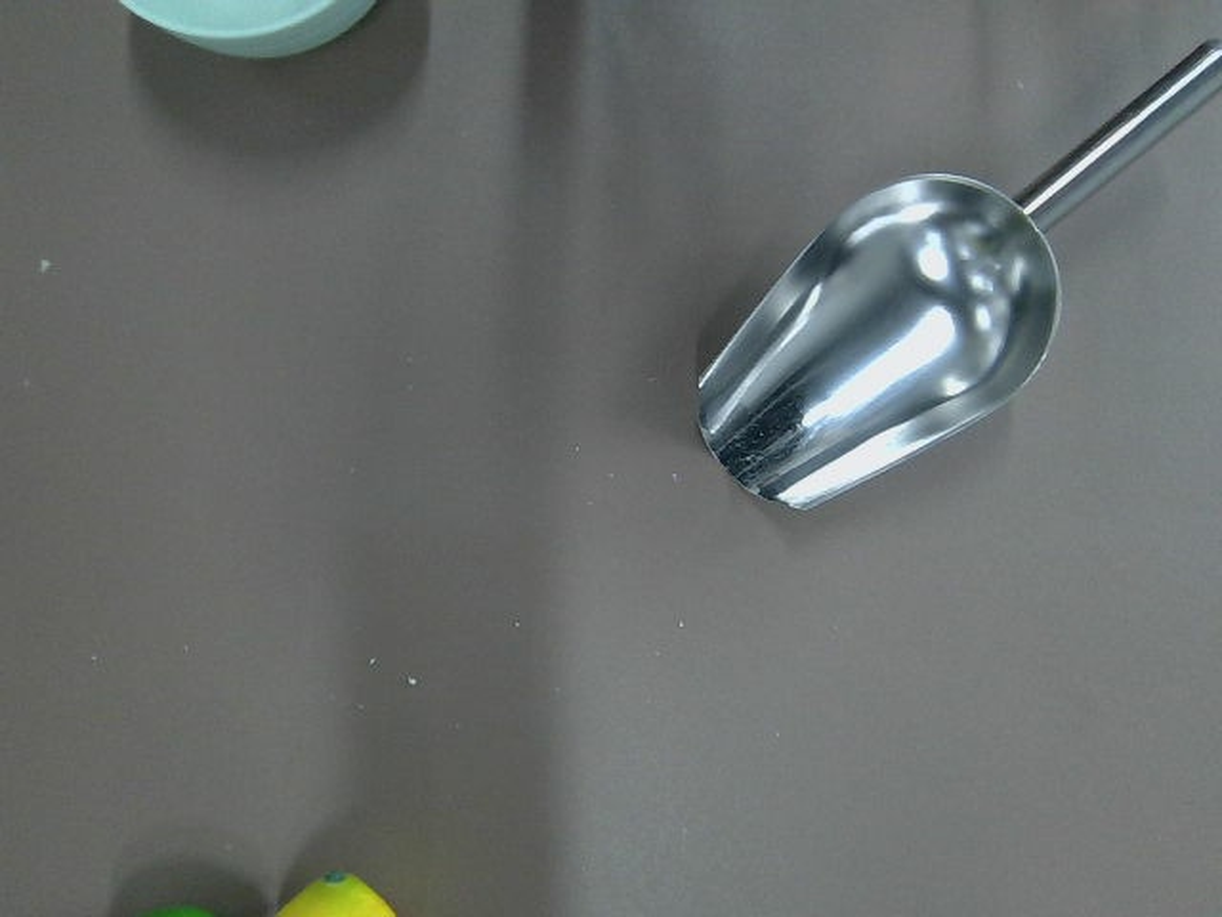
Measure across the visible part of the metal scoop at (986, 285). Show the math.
Physical span ≈ 8.9 cm
Opposite edges: (926, 174), (1034, 374)
Apparent span = √((1034 - 926)² + (374 - 174)²) = 227 px
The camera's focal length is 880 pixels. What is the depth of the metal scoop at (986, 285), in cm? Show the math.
Depth = focal length × physical span / apparent span = 880 × 8.9 / 227 = 34.5 cm
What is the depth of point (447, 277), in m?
0.39
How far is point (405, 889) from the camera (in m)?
0.38
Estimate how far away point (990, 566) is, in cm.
37.9
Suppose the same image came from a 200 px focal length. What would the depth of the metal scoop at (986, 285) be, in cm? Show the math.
Depth = focal length × physical span / apparent span = 200 × 8.9 / 227 = 7.8 cm
